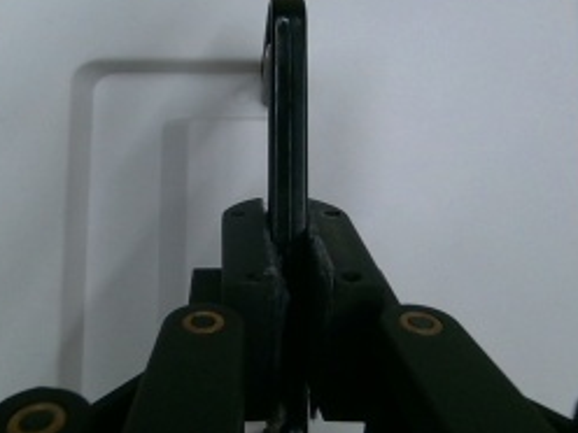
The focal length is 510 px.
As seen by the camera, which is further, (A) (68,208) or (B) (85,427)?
(A) (68,208)

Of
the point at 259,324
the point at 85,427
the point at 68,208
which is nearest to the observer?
the point at 85,427

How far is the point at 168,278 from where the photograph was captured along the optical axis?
0.152 m

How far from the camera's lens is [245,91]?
0.159 meters

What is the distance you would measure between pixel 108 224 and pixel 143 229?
11mm

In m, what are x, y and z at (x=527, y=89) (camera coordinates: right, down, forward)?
(0.074, -0.040, 0.166)

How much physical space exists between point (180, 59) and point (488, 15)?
98 mm

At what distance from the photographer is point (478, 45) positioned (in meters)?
0.165

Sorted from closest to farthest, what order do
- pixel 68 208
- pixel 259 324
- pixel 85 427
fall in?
pixel 85 427, pixel 259 324, pixel 68 208

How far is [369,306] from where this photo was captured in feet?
0.263

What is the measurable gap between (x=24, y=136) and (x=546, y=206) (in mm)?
163

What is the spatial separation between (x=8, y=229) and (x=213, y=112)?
0.073 metres

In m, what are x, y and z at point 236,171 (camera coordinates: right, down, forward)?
(-0.017, -0.014, 0.157)

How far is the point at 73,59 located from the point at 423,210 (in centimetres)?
11.9

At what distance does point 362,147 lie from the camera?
0.159m

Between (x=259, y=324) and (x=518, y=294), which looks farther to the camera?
(x=518, y=294)

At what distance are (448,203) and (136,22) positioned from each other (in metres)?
0.113

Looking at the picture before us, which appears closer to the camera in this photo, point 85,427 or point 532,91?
point 85,427

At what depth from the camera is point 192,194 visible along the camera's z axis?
15.6 centimetres

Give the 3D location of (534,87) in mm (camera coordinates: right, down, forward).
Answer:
(77, -41, 166)

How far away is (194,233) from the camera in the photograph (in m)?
0.153

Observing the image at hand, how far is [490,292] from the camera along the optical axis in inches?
6.33

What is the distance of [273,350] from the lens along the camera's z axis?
0.080m
